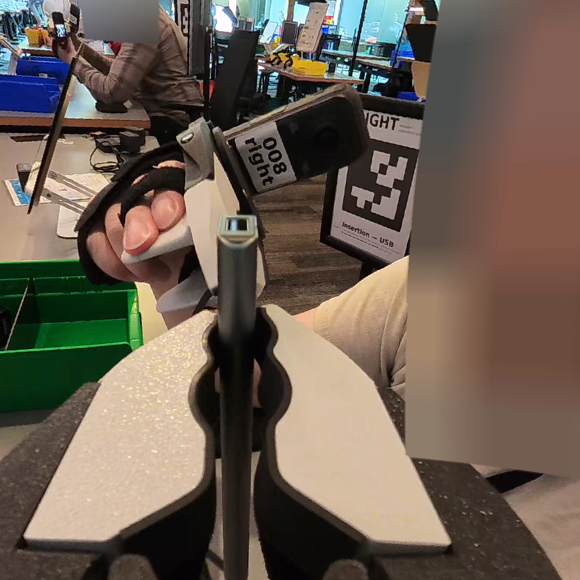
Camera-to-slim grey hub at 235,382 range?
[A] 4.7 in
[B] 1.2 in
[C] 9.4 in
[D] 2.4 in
A
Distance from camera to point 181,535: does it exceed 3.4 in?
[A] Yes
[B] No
B
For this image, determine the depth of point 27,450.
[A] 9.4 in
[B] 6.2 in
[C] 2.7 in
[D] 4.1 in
C
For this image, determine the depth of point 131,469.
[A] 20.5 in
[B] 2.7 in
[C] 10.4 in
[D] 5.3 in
B
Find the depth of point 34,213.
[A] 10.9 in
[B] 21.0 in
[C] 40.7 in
C
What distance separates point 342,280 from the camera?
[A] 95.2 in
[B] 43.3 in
A
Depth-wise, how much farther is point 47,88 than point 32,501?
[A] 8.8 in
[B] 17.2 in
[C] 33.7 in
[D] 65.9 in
D
